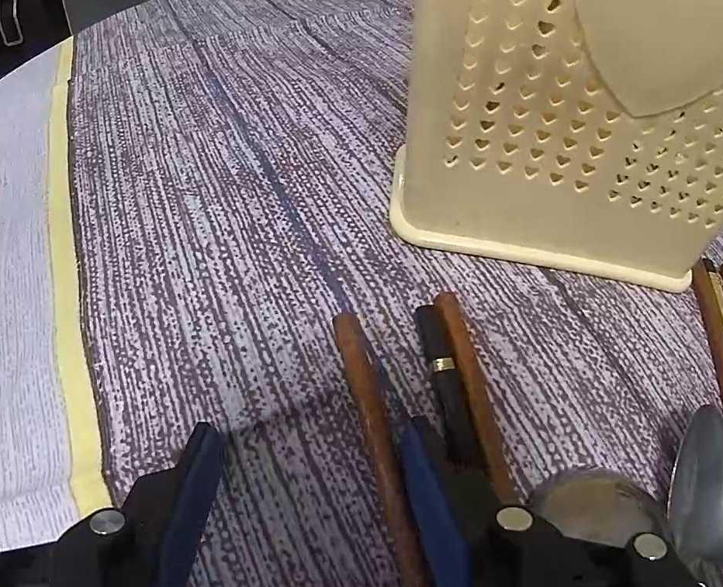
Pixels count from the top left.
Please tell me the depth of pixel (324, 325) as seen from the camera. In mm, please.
Looks like 146mm.
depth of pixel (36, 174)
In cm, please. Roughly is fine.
19cm, roughly.
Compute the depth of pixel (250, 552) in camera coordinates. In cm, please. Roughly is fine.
It's roughly 10cm from the lens.
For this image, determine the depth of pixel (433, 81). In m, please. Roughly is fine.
About 0.12m.
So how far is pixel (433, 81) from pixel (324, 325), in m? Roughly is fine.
Around 0.08m.
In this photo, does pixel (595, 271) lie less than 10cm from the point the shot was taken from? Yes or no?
no
